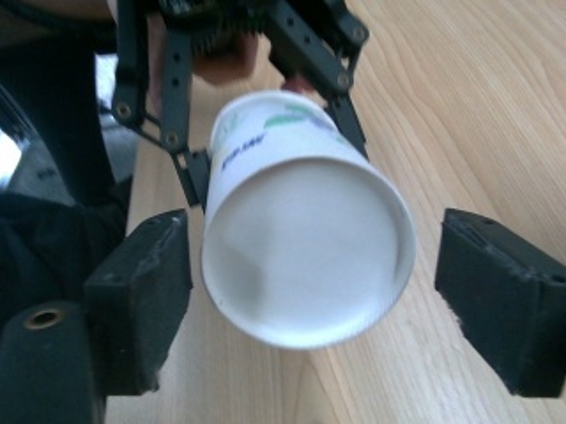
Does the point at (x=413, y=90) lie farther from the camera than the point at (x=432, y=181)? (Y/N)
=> Y
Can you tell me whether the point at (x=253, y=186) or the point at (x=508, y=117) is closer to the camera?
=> The point at (x=253, y=186)
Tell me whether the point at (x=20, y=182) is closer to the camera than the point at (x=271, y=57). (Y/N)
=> N
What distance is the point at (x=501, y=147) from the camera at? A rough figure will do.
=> Approx. 26 cm
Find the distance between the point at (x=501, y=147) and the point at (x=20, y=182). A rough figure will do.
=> Approx. 145 cm
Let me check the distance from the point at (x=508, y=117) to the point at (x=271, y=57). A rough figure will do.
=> Approx. 20 cm
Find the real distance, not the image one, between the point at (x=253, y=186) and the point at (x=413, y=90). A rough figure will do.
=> Approx. 26 cm
